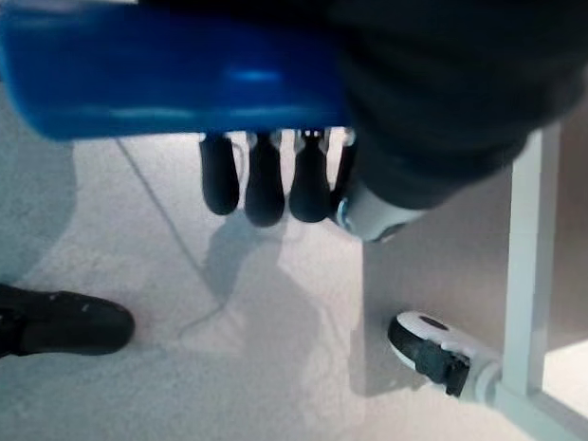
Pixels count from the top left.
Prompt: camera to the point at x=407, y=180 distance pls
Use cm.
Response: It's 7.8 cm away.

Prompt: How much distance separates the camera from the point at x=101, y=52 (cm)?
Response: Estimated at 5.9 cm.

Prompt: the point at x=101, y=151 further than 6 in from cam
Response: yes

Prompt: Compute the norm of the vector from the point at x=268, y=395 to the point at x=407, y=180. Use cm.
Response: My estimate is 47.4 cm.

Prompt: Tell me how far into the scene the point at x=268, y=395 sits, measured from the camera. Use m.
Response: Its depth is about 0.452 m.

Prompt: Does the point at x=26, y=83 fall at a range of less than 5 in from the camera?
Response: yes

